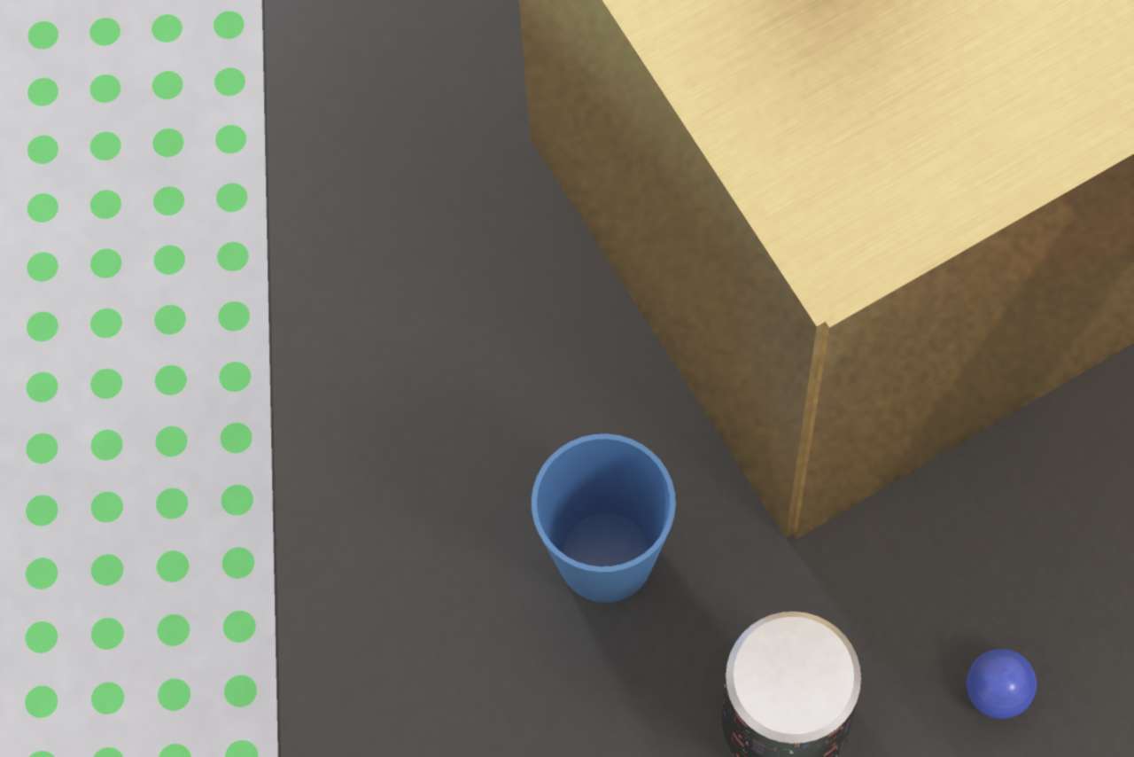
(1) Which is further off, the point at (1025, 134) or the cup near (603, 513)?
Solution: cup near (603, 513)
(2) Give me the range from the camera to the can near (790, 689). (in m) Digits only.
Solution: 1.8
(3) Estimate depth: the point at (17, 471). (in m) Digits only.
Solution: 2.9
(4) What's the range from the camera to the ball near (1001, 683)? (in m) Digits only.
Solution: 1.9
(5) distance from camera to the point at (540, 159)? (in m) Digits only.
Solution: 2.0
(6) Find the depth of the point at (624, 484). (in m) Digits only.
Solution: 1.9
